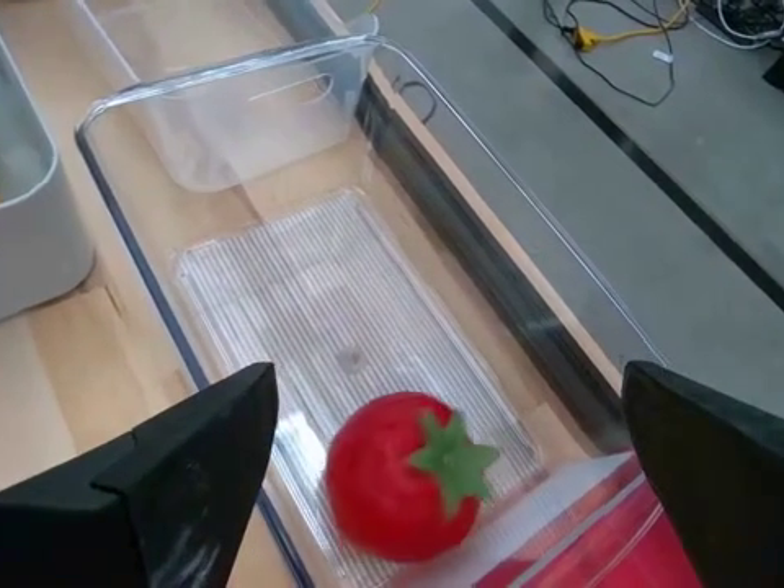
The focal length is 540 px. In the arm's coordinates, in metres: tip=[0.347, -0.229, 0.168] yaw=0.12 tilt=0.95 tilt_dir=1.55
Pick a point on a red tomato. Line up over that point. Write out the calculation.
Red tomato: pixel (396, 476)
Where the gripper would land: (372, 499)
Offset right in the image ≈ 0.008 m
Offset up in the image ≈ 0.008 m
Image right, in the arm's axes = (cos(yaw), sin(yaw)) = (cos(0.12), sin(0.12)) = (0.993, 0.120)
Image up, in the arm's axes = (-sin(yaw), cos(yaw)) = (-0.120, 0.993)
Move = offset right · image right + offset up · image up = 0.008 · (0.993, 0.120) + 0.008 · (-0.120, 0.993) = (0.007, 0.009) m
New position = tip + move = (0.347, -0.229) + (0.007, 0.009) = (0.354, -0.220) m
Distance to move = √(0.007² + 0.009²) = 0.011 m
Lined up before the move (within 0.02 m)? 0.011 < 0.02, so yes
